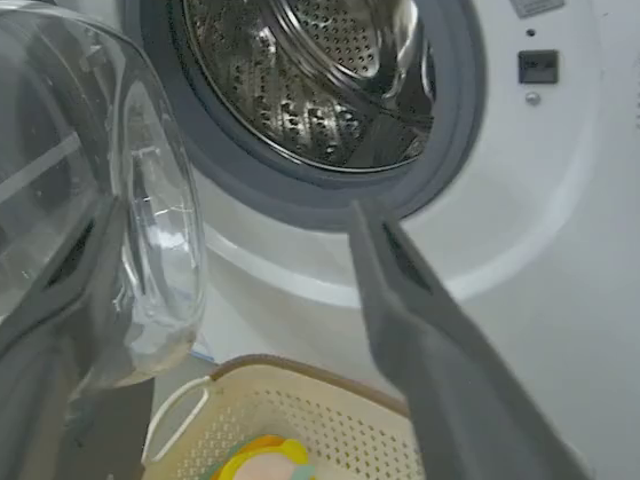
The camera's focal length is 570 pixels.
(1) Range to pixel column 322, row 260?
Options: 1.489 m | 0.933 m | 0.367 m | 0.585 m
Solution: 0.585 m
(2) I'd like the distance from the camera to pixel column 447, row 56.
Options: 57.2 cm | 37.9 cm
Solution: 37.9 cm
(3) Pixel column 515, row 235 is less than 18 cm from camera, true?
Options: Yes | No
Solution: No
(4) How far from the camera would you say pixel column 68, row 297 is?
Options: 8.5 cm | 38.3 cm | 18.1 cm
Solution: 8.5 cm
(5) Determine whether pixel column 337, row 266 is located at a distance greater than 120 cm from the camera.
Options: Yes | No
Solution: No
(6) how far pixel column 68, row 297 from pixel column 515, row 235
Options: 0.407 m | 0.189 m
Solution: 0.407 m
